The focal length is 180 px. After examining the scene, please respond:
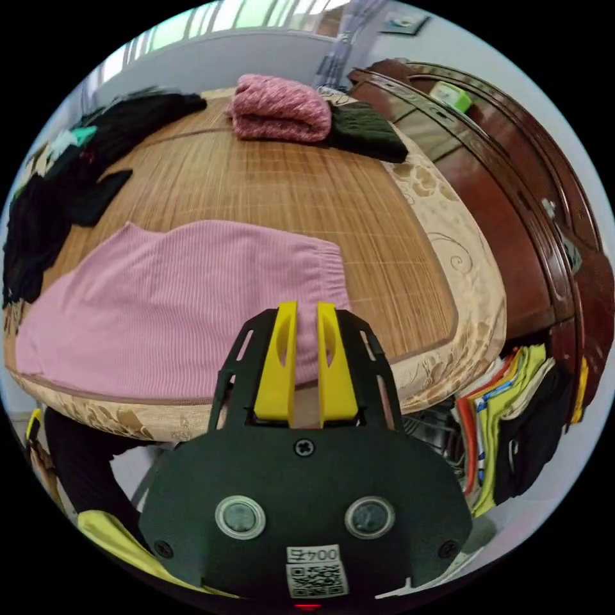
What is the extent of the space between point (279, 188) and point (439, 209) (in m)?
0.407

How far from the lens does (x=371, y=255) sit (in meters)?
0.293

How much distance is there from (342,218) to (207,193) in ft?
0.839

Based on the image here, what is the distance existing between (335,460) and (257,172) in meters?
0.426

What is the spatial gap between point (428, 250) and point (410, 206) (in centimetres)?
14.0

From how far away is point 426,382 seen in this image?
0.868ft

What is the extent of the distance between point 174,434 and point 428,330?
42.7 centimetres

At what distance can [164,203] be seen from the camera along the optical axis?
227 mm

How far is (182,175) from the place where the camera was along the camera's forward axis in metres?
0.250

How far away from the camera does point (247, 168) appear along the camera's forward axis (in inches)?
11.39

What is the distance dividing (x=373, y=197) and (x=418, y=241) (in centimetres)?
14.4

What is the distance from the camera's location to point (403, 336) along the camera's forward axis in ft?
0.860

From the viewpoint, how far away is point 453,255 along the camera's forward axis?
0.332 meters

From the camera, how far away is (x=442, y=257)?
0.336m

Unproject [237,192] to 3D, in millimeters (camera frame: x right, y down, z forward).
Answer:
(-131, -214, 267)

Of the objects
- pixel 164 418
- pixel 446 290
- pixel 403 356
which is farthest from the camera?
pixel 446 290

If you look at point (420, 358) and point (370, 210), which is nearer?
point (420, 358)

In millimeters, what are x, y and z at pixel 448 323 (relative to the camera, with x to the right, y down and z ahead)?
(279, 26, 294)

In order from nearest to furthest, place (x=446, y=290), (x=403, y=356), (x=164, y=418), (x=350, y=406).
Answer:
(x=350, y=406), (x=164, y=418), (x=403, y=356), (x=446, y=290)

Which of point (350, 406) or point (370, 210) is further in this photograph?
point (370, 210)

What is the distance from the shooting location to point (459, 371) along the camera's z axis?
29.2cm

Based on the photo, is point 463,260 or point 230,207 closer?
point 230,207

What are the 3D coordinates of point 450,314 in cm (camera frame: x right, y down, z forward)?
(29.3, 0.8, 30.1)
